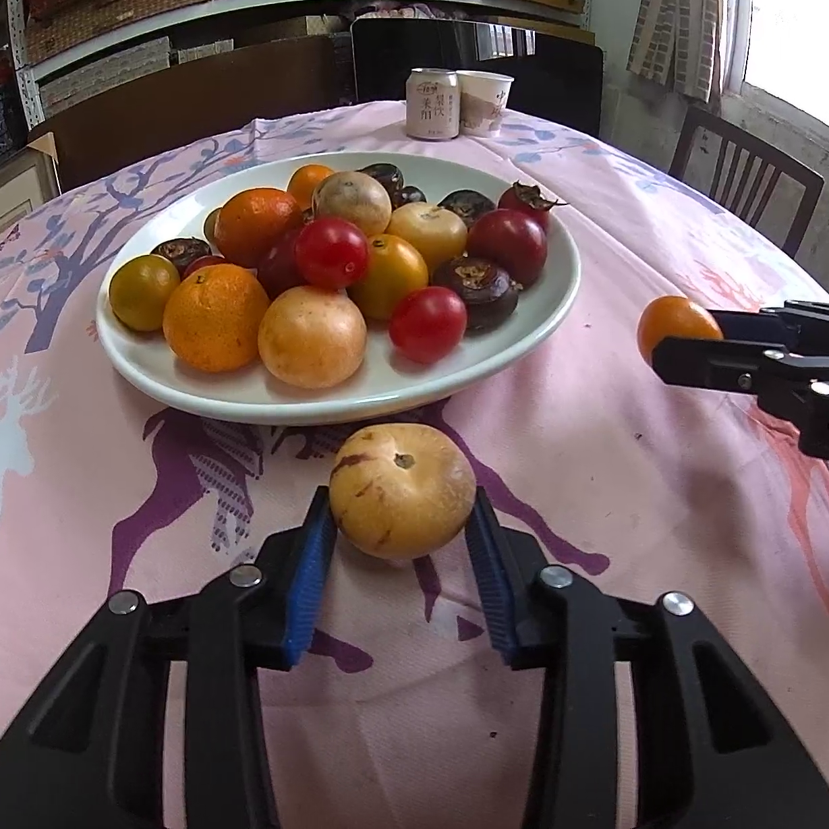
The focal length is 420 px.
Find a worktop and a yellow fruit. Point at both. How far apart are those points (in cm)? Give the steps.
Worktop: at (641, 490), depth ≈ 14.0 cm
Yellow fruit: at (402, 496), depth ≈ 10.2 cm
Offset across the image ≈ 9.4 cm
Depth offset = 14.0 − 10.2 = 3.8 cm
Distance = √(offset across the image² + depth offset²) = √(9.4² + 3.8²) = 10.1 cm
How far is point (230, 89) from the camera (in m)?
0.827
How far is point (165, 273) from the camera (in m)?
0.166
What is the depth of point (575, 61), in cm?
102.0
